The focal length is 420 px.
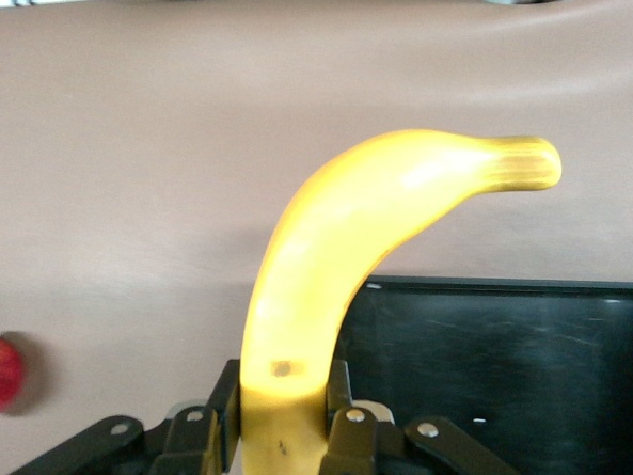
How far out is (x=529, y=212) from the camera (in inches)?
13.56

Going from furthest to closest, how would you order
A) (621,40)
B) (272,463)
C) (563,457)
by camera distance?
1. (621,40)
2. (563,457)
3. (272,463)

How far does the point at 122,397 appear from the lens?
0.351 meters

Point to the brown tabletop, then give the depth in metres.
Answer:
(125, 194), 0.362 metres

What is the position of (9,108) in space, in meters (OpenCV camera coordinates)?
(-0.281, -0.118, 0.372)

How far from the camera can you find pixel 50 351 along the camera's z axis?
1.168ft

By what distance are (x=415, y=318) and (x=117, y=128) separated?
12.09 inches

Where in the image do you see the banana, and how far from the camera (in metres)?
[341, 258], 0.126 metres

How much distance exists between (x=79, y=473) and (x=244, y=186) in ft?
0.929

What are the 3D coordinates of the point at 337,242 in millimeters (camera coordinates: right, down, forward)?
(6, 2, 125)

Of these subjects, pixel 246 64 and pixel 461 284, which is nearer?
pixel 461 284

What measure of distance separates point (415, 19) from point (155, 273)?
12.44 inches

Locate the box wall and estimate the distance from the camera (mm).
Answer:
[501,290], 336 mm

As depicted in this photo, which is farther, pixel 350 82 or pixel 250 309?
pixel 350 82

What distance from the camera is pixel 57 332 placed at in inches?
14.05

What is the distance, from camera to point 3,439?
353 millimetres

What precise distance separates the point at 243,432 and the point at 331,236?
7.1 cm

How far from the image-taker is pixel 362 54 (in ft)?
1.182

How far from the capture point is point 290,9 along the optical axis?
1.201 feet

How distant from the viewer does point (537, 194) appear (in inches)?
13.58
